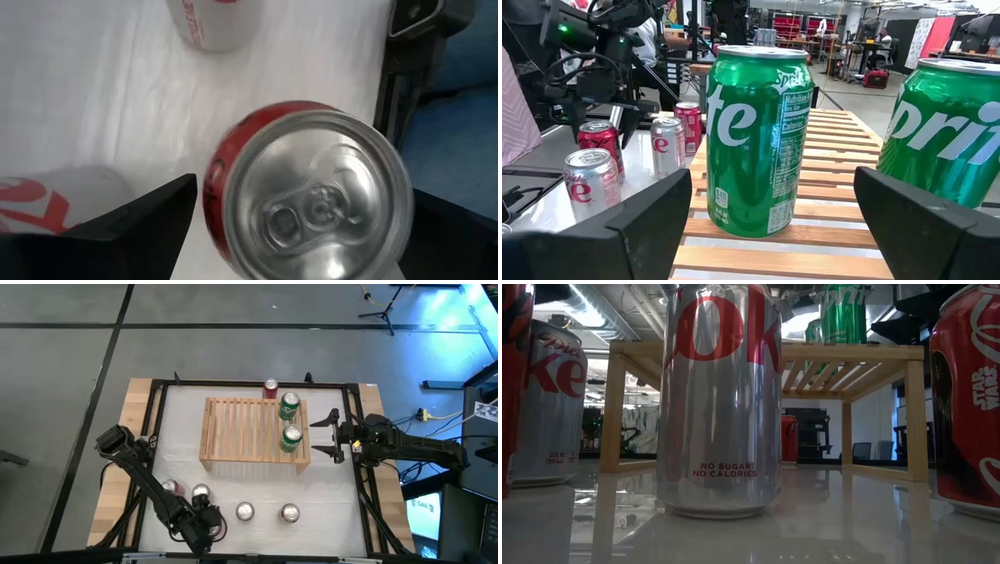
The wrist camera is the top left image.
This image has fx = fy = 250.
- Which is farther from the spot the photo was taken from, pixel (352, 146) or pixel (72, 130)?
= pixel (72, 130)
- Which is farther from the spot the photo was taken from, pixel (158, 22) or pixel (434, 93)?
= pixel (434, 93)
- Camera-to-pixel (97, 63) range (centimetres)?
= 17.5
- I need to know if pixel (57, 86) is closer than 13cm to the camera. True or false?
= False
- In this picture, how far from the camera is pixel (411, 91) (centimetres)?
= 19.1
